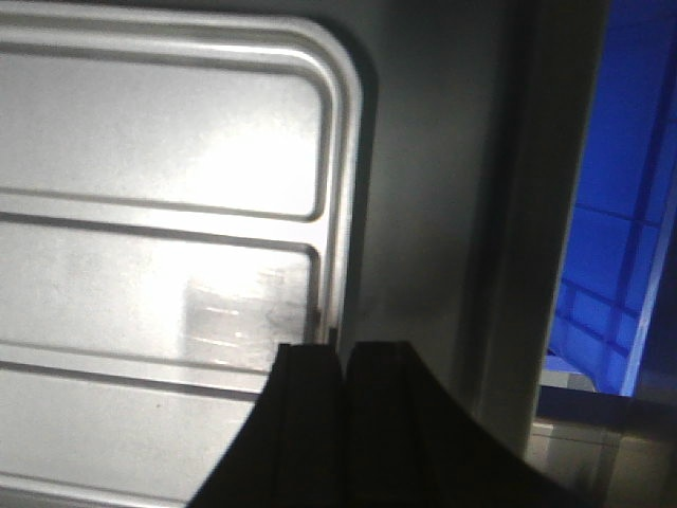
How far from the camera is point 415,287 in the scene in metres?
0.15

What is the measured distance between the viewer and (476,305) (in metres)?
0.15

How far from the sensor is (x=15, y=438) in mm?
168

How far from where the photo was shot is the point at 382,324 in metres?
0.16

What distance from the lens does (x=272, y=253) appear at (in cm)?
14.6

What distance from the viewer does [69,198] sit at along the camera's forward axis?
147 mm

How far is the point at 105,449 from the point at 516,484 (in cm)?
14.1

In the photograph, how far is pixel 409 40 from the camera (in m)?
0.14

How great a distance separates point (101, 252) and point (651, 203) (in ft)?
1.34

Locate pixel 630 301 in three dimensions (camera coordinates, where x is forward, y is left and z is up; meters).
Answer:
(0.429, -0.237, -0.053)

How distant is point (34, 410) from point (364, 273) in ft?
0.37

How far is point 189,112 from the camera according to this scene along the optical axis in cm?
13.9

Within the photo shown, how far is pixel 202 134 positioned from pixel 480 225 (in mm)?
80

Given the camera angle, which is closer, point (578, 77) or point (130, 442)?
point (578, 77)

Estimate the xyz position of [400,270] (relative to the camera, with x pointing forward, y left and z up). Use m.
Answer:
(0.152, -0.018, -0.010)

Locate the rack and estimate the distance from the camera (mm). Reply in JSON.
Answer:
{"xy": [619, 212], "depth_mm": 439}
